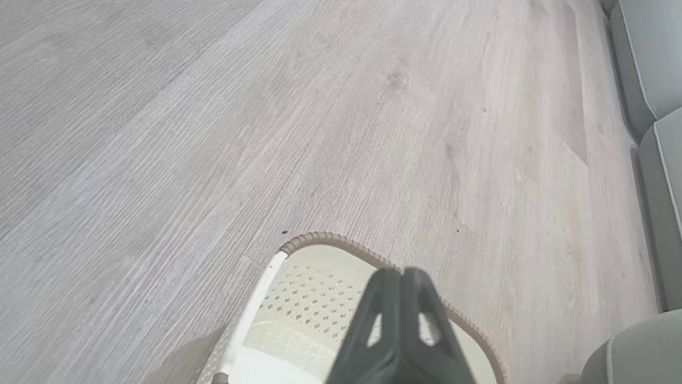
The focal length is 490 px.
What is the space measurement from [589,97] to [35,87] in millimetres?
1753

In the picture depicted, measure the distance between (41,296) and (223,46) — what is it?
1.420 ft

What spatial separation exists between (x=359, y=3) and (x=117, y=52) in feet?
1.850

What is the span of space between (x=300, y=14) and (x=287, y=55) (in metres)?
0.124

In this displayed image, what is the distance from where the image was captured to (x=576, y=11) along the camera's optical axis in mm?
2324

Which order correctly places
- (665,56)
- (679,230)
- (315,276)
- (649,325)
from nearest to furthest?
(315,276) → (649,325) → (679,230) → (665,56)

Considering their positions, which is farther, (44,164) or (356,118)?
(356,118)

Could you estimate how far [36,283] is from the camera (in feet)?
1.542

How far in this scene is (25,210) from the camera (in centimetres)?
49.8

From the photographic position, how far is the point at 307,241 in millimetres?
459

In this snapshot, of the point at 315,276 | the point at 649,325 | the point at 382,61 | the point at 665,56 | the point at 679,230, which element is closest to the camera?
the point at 315,276

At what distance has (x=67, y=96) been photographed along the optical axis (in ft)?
1.911

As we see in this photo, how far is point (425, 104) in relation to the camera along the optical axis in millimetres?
1015

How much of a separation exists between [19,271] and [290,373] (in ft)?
0.890

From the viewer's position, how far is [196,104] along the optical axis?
675mm

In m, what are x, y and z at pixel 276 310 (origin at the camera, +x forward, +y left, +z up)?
(0.540, 0.071, -0.129)

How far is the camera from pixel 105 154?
0.572 meters

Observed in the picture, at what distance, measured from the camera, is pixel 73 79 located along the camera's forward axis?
1.958 ft

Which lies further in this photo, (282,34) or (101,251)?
(282,34)

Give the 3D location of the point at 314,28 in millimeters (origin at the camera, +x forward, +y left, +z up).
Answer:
(916, 47, 294)

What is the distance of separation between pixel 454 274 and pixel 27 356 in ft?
1.889

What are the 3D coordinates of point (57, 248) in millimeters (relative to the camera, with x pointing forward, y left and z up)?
(495, 266, -54)

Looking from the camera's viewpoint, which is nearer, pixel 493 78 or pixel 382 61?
pixel 382 61
